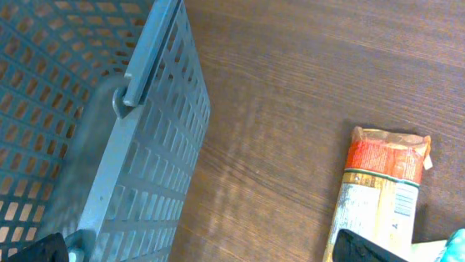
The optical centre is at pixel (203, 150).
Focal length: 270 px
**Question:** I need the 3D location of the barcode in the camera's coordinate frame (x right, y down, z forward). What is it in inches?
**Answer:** (9.8, 2.1, 12.9)

